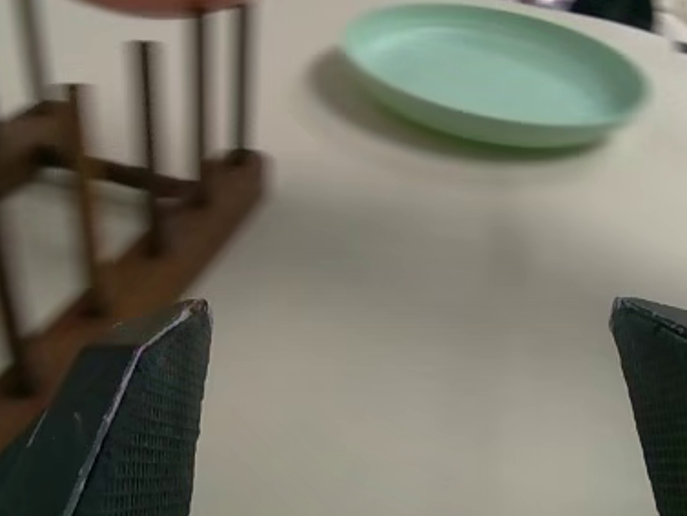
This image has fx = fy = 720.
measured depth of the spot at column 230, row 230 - 303 mm
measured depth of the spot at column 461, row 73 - 485 mm
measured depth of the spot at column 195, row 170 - 289 mm
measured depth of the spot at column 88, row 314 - 232 mm
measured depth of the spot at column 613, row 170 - 401 mm
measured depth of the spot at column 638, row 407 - 97 mm
